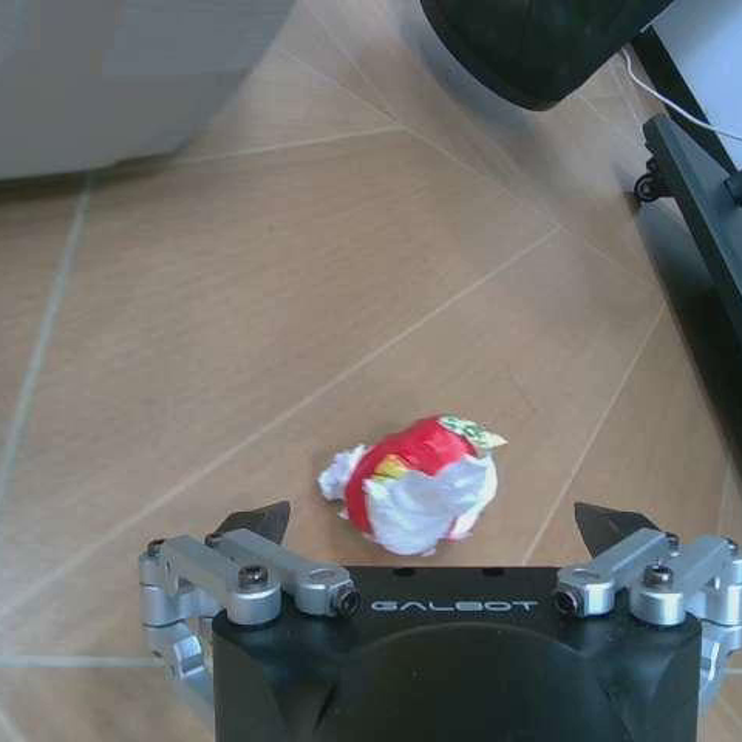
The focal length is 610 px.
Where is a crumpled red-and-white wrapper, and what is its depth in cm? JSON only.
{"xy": [415, 484], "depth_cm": 23.6}
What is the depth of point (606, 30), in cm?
50.9
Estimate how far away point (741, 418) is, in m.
0.678
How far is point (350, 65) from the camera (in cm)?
49.6
